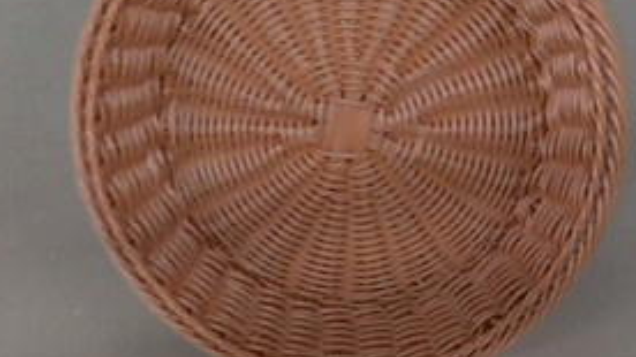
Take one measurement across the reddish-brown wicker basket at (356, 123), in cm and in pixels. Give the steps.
Actual size ≈ 28.9 cm
Edges: (74, 114), (625, 114)
Size in the image = 625 - 74 = 551 px
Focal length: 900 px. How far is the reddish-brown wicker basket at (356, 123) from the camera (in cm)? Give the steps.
Distance = focal length · actual size / size in the image = 900 · 28.9 / 551 = 47.2 cm
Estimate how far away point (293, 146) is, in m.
0.518
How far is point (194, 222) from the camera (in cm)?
53.3
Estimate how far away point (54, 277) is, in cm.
55.8
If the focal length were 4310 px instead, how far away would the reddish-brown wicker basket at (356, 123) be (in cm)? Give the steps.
Distance = focal length · actual size / size in the image = 4310 · 28.9 / 551 = 226.1 cm
